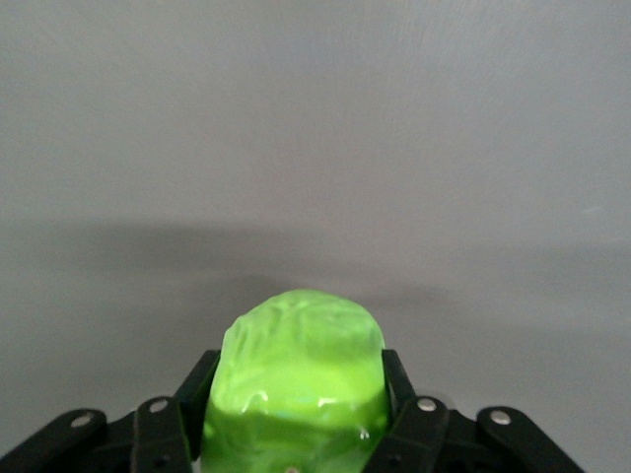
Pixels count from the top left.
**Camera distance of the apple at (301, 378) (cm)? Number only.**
11.8

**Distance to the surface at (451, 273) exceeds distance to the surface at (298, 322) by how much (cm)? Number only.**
11.2

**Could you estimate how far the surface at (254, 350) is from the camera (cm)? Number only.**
12.8

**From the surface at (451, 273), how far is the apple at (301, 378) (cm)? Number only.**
16.1

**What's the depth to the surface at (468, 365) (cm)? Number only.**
26.6

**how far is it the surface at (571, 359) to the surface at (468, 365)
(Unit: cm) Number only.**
7.1

